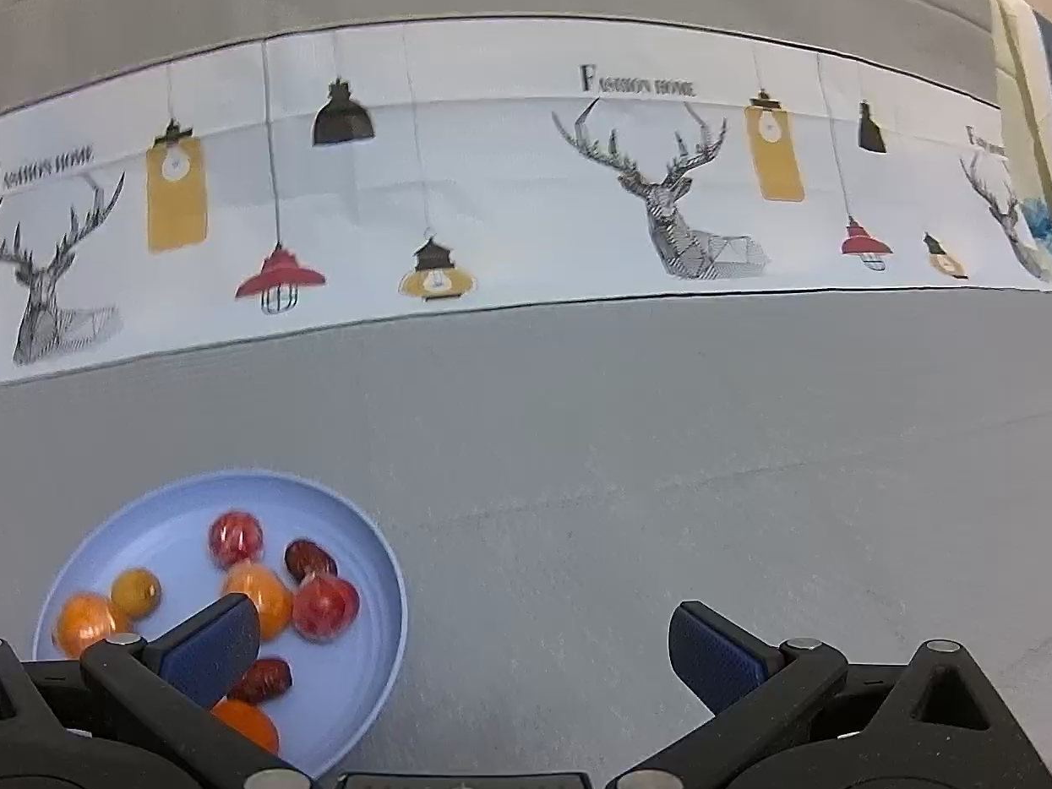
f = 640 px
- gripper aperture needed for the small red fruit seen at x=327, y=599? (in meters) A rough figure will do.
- about 0.03 m
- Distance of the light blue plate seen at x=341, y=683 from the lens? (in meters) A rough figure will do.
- about 0.28 m
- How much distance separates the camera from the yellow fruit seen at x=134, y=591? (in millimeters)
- about 292 mm
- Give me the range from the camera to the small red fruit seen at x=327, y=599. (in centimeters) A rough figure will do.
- about 29 cm
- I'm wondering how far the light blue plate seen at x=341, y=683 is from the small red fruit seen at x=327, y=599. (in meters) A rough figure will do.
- about 0.04 m
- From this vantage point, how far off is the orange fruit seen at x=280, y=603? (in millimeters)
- about 288 mm
